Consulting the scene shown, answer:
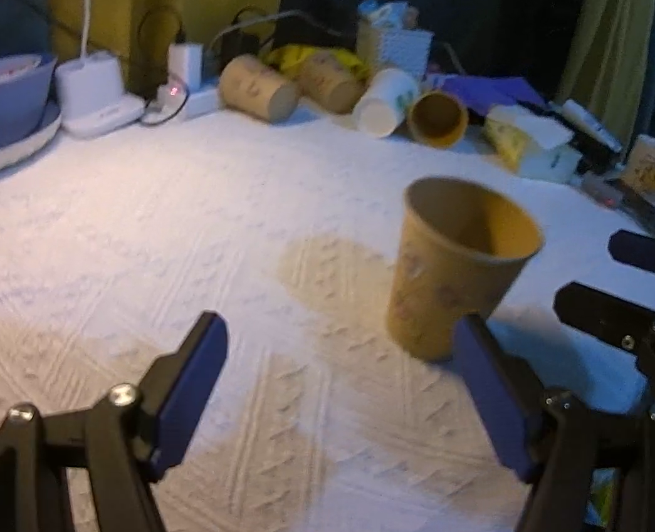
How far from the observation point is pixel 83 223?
24.7cm

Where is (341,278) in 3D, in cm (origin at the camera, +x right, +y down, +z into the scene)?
(0.9, 0.8, 25.2)

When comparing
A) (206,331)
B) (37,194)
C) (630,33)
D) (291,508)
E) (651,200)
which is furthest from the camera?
(630,33)

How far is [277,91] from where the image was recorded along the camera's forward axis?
401mm

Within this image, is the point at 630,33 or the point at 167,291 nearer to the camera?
the point at 167,291

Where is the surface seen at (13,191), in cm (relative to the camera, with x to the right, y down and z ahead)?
(-28.5, -5.7, 25.7)

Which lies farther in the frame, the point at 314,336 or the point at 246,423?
the point at 314,336

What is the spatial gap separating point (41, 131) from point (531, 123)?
1.809 feet

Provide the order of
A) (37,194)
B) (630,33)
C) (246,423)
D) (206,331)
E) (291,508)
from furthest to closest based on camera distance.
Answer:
(630,33) > (37,194) > (246,423) > (291,508) > (206,331)

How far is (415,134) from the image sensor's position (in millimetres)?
433

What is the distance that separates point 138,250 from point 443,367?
20.6 centimetres

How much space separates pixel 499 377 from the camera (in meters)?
0.087

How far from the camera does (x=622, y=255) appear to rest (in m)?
0.170

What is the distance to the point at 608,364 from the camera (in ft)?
0.692

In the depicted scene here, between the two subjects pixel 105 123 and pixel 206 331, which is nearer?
pixel 206 331

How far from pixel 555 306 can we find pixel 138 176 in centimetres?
32.7

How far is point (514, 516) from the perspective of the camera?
13.7 cm

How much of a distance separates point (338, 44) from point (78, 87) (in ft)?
1.454

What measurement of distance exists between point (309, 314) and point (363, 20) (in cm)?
51.5

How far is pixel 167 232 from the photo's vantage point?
259mm

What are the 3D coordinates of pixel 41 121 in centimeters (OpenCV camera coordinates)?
(-32.5, -15.0, 32.2)

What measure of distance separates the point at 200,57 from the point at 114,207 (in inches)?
9.95

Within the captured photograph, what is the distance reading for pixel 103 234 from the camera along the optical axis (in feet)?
0.800
